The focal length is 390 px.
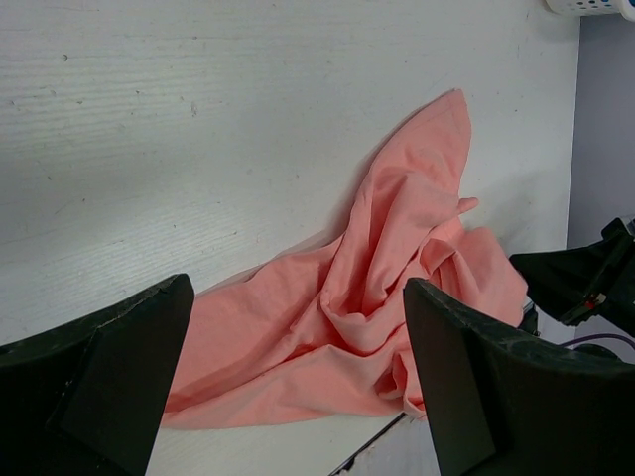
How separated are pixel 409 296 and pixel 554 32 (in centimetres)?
55.4

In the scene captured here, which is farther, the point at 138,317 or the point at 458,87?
the point at 458,87

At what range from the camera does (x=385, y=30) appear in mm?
323

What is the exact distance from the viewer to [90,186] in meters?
0.21

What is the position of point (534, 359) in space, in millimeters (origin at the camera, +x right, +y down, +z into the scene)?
(41, 22, 71)

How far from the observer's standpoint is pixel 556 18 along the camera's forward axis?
0.51 metres

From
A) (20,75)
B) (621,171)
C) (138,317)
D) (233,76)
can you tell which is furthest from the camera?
(621,171)

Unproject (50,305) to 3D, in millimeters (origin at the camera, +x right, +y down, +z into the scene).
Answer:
(-140, 35, 208)

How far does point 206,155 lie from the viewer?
0.25 m

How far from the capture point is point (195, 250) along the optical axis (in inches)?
10.02

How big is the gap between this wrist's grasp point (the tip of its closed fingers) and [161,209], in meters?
0.13

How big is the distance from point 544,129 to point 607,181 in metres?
0.20

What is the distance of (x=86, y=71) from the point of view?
7.88 inches

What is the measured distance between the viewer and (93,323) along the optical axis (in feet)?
0.31

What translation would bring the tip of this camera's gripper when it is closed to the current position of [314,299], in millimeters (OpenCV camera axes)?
(8, 29, 156)

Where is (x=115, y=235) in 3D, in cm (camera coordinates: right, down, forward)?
(-11.2, -0.4, 22.3)

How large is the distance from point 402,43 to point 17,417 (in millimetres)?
366

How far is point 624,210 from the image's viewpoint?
2.097 feet

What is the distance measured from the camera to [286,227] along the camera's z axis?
29.6 centimetres

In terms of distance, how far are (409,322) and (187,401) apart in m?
0.19

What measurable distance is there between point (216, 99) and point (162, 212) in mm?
79

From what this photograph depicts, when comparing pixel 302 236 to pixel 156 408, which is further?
pixel 302 236

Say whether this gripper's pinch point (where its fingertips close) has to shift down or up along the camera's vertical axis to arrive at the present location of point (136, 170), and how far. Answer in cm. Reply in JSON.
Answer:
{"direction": "up", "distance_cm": 5.8}

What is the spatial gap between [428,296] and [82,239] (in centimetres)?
18.7

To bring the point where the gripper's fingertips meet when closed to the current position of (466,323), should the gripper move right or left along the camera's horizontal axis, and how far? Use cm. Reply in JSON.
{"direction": "right", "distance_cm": 4.4}

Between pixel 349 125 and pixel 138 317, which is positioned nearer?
pixel 138 317

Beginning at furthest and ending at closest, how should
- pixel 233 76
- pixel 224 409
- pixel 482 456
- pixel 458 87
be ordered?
pixel 458 87
pixel 224 409
pixel 233 76
pixel 482 456
